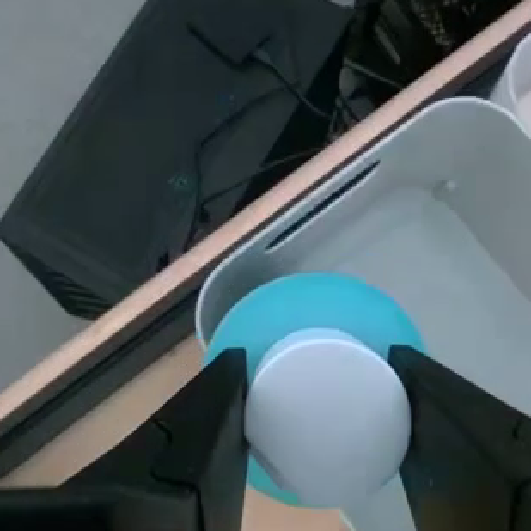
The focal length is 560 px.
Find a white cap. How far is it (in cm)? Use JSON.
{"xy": [327, 406], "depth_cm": 8.7}
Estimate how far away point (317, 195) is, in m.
0.190
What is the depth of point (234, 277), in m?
0.201
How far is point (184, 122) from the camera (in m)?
0.671
